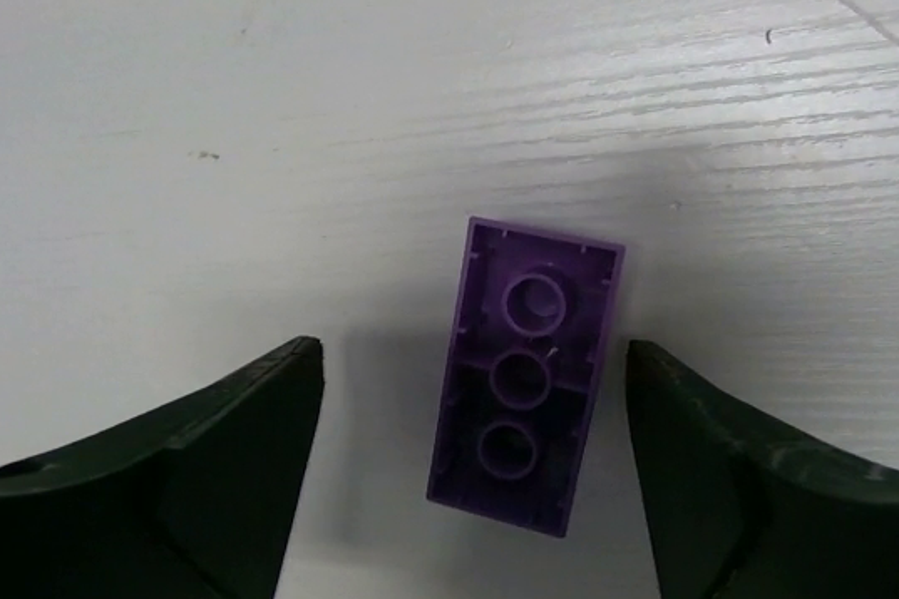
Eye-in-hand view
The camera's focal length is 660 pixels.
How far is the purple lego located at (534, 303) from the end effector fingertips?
1.9 centimetres
